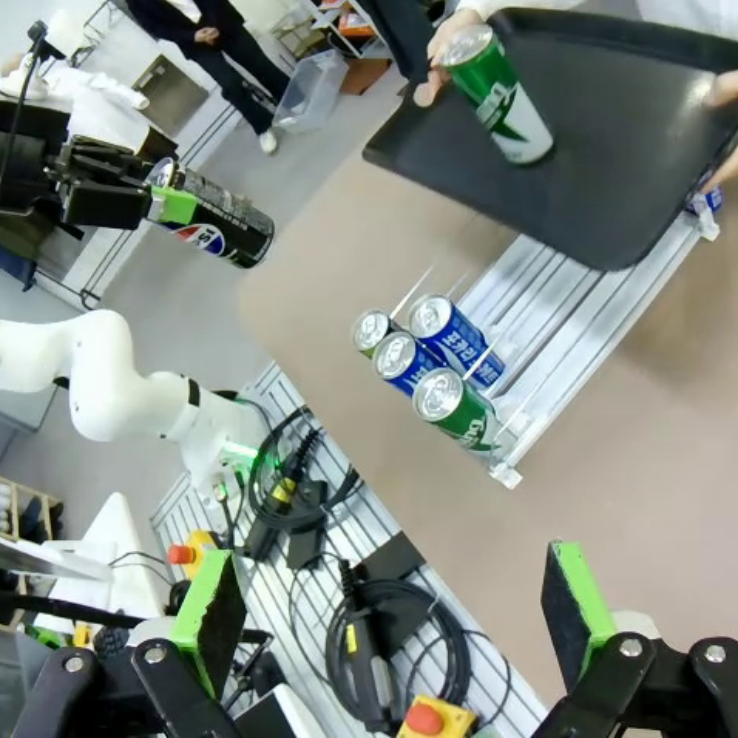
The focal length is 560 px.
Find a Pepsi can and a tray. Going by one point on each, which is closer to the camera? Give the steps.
Pepsi can: at (400, 360), depth ≈ 55.6 cm
Tray: at (616, 85), depth ≈ 47.5 cm
Compare the depths: 47.5 < 55.6
Answer: tray
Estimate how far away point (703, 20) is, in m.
0.484
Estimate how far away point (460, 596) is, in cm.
56.5
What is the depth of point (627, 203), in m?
0.417
